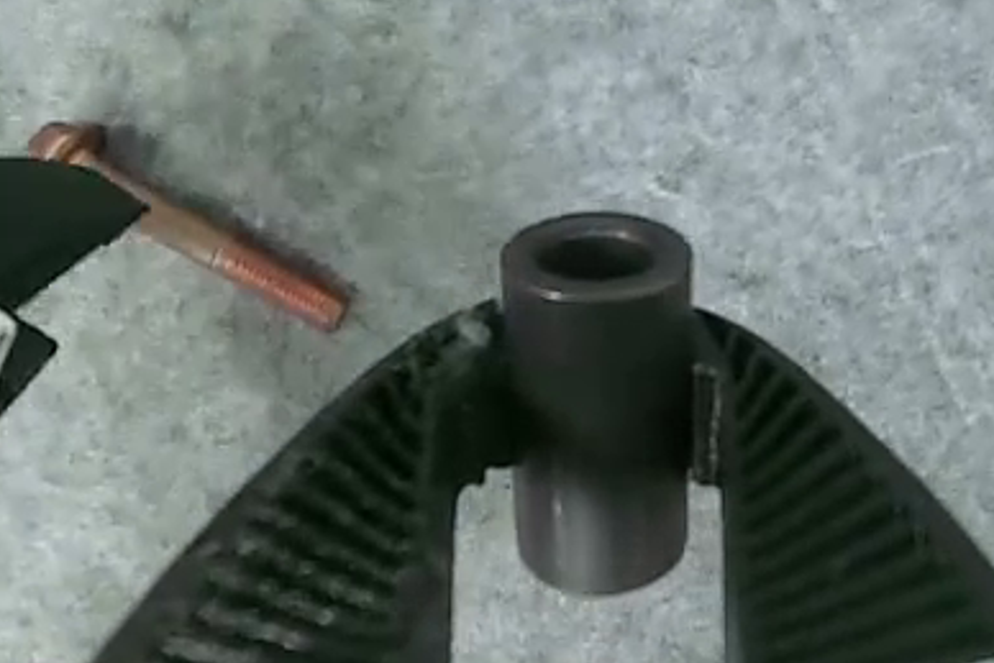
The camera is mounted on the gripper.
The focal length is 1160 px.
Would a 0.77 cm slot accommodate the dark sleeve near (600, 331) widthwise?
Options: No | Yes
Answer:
No
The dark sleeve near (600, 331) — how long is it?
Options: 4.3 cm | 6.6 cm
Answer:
4.3 cm
